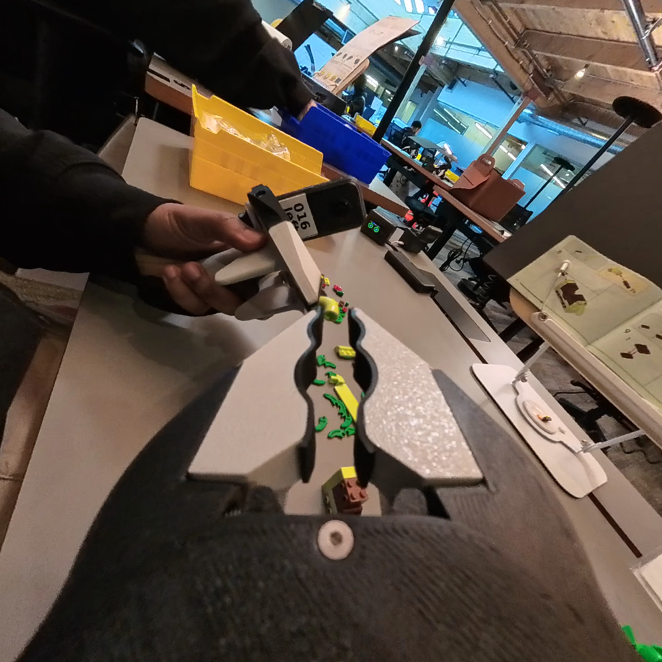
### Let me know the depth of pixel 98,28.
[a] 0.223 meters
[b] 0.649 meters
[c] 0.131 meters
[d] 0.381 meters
b

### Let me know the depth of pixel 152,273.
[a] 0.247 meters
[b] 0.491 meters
a

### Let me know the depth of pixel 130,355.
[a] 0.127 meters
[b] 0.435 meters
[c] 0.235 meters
c

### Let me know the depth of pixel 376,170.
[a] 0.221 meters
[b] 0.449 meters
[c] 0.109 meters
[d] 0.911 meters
d

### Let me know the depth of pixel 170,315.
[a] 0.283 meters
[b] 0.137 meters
a

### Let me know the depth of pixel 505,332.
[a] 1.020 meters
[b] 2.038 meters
b

